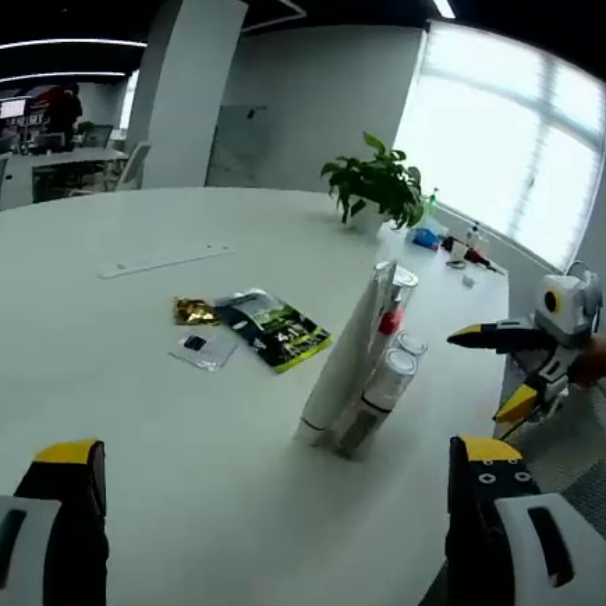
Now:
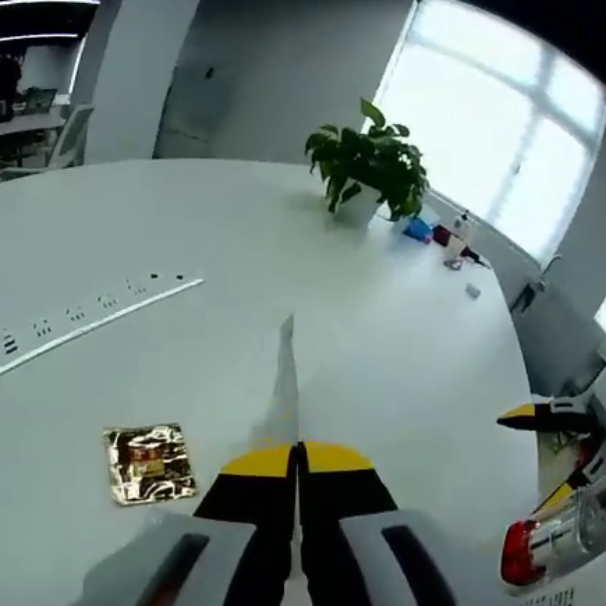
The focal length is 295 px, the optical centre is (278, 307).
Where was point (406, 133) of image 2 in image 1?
[403, 156]
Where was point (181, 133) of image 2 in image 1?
[229, 169]
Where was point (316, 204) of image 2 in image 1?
[332, 219]
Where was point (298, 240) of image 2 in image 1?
[311, 238]
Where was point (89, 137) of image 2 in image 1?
[145, 170]
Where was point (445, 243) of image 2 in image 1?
[449, 248]
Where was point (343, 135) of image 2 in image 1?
[349, 163]
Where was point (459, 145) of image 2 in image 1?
[475, 166]
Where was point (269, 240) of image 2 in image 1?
[288, 236]
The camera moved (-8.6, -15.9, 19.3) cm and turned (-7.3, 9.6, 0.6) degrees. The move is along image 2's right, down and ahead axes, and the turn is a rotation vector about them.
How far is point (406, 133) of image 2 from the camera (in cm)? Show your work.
Match in image 1: (403, 156)
Lens distortion: too large to triangulate
Depth ≈ 72.2 cm
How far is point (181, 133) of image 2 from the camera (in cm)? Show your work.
Match in image 1: (229, 169)
Lens distortion: too large to triangulate
Depth ≈ 285.7 cm
